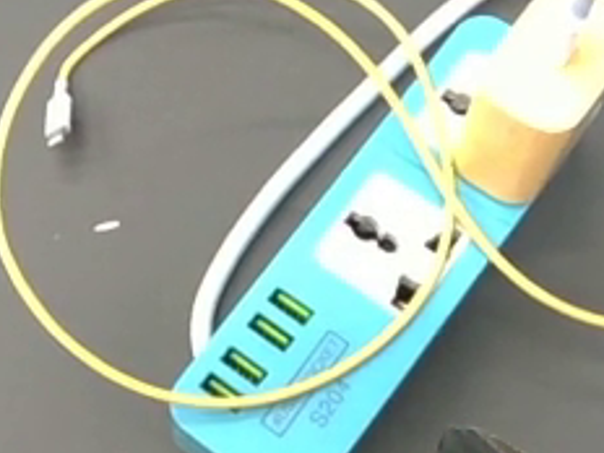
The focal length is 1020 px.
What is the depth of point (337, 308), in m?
0.284
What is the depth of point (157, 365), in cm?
32.1
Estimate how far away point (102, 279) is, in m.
0.331
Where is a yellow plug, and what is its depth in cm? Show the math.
Position in the image: (537, 95)
Endpoints: (488, 60), (590, 122)
Size in the image = √((590 − 488)² + (122 − 60)²) = 119 px
Actual size ≈ 2.9 cm
Distance = focal length × actual size ÷ size in the image = 1020 × 2.9 ÷ 119 = 24.9 cm
